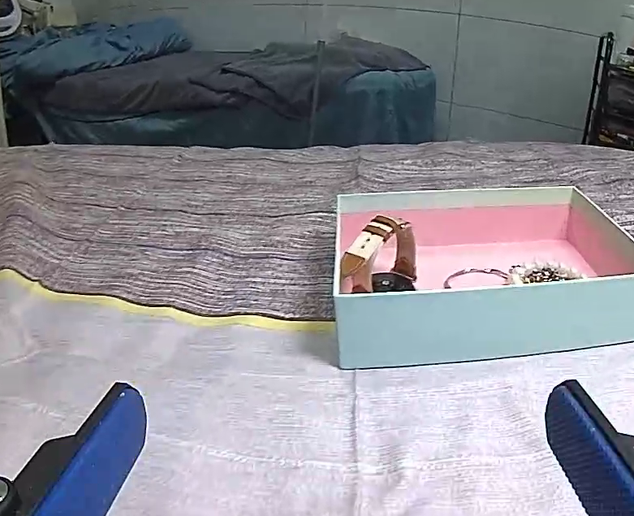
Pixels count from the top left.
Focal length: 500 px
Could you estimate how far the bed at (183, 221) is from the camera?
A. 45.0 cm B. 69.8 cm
A
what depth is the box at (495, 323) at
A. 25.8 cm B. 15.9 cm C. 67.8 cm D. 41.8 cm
A
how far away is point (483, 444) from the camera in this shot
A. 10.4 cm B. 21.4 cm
B
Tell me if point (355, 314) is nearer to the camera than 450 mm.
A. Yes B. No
A
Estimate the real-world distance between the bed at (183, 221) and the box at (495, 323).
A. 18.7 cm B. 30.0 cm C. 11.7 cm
B
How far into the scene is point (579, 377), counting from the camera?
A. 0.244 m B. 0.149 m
A
